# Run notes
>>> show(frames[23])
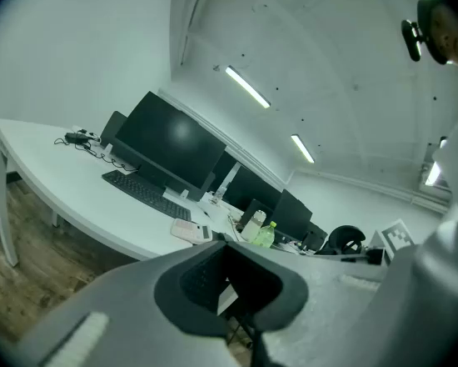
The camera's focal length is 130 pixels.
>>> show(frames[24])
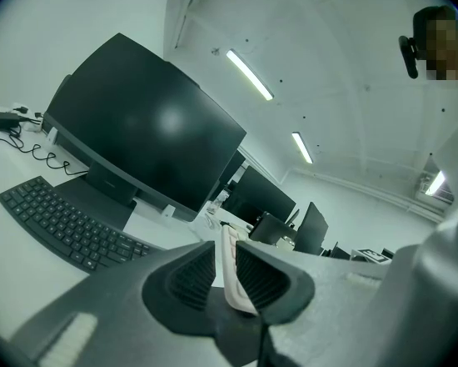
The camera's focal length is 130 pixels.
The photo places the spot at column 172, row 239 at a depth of thirty-six centimetres.
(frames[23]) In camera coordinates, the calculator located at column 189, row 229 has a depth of forty-five centimetres.
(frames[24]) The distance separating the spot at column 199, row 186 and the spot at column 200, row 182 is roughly one centimetre.
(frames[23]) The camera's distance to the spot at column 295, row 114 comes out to two hundred fifty-three centimetres.
